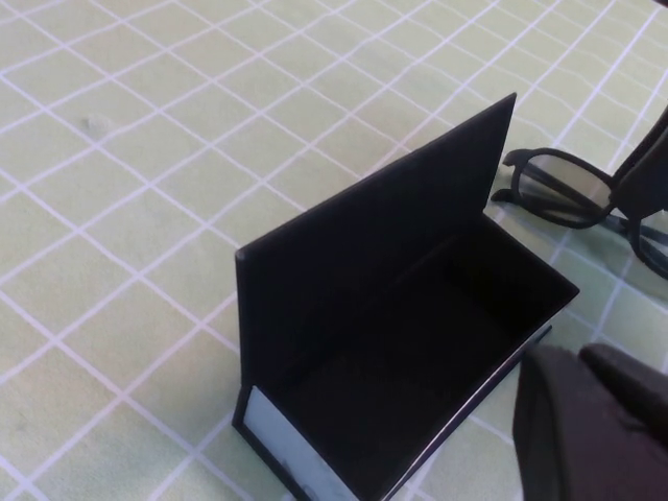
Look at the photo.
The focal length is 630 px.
Which sits in front relative to the camera, the point at column 36, row 358 or the point at column 287, row 43?
A: the point at column 36, row 358 B: the point at column 287, row 43
A
Along the viewing direction, how far away is the point at column 473, row 480?
A: 13.7 centimetres B: 28.1 centimetres
B
How far does the camera sit from the point at column 484, row 98?
A: 14.3 centimetres B: 84.8 centimetres C: 46.8 centimetres D: 25.8 centimetres
C
How far away does the point at column 234, row 79 sit from the point where this was shot?
A: 41.5 centimetres B: 25.2 centimetres
A
I need the actual distance from the point at column 287, row 43 to the point at column 89, row 232, not the on-screen one.
A: 10.3 centimetres B: 21.7 centimetres
B
